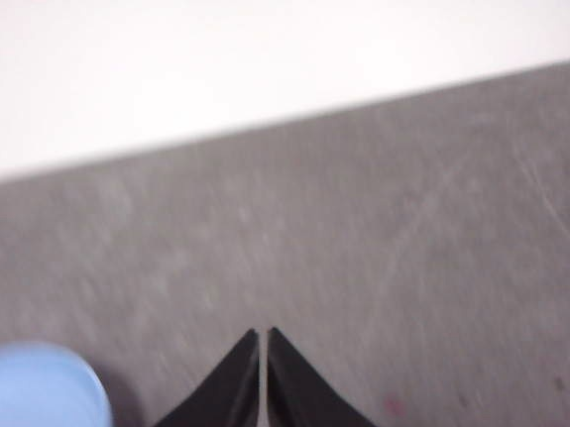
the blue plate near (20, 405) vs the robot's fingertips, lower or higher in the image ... lower
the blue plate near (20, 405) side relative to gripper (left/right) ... left
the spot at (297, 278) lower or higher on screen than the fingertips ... higher
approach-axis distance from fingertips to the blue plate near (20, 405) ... 136 millimetres
